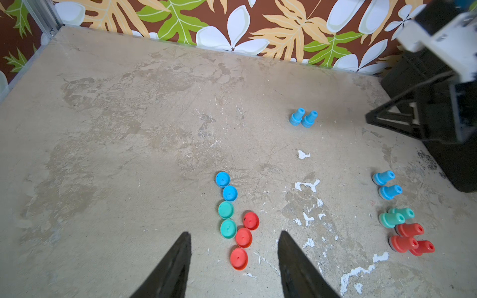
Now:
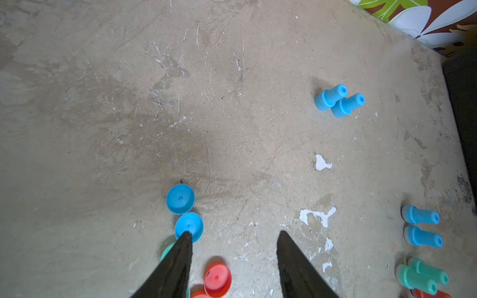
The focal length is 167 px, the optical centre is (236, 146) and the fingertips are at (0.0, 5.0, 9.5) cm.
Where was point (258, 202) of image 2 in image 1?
[266, 180]
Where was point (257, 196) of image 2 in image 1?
[265, 176]
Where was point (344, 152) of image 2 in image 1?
[317, 146]
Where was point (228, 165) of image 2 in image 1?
[244, 162]
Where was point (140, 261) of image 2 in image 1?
[207, 213]
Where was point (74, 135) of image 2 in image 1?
[168, 156]
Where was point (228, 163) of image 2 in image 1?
[244, 161]
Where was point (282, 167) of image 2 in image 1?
[277, 159]
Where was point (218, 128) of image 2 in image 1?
[235, 143]
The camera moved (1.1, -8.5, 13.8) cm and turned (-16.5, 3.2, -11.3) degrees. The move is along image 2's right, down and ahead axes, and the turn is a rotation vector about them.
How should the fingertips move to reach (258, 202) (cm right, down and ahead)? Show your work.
Same point in image 1: (266, 180)
Lens distortion: small
Corrected for the turn = (266, 180) rotated by (16.5, -3.2, 11.3) degrees = (254, 136)
Parallax in y = 136 − 202 = -66 px
Pixels from centre = 136 − 146 = -10 px
Depth = (focal length × move down − pixels from centre × move ahead) / parallax = (167 × (-8.5) − (-10) × 13.8) / (-66) = (-1419.5 − (-138)) / (-66) = -1281.5 / (-66) = 19.4 cm
Right of the camera ≈ 2.5 cm
Down from the camera ≈ 6.1 cm
Offset = (right, down, depth) − fingertips = (2.5, 6.1, 19.4) − (0.0, 5.0, 9.5) = (2.5, 1.1, 9.9) cm
If I closed now, would that point be between the fingertips? no
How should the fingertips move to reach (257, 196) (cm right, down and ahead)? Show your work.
Same point in image 1: (265, 176)
Lens distortion: small
Corrected for the turn = (265, 176) rotated by (16.5, -3.2, 11.3) degrees = (254, 132)
Parallax in y = 132 − 196 = -64 px
Pixels from centre = 132 − 146 = -14 px
Depth = (focal length × move down − pixels from centre × move ahead) / parallax = (167 × (-8.5) − (-14) × 13.8) / (-64) = (-1419.5 − (-193.2)) / (-64) = -1226.3 / (-64) = 19.2 cm
Right of the camera ≈ 2.4 cm
Down from the camera ≈ 5.3 cm
Offset = (right, down, depth) − fingertips = (2.4, 5.3, 19.2) − (0.0, 5.0, 9.5) = (2.4, 0.3, 9.7) cm
If I closed now, would that point be between the fingertips? no
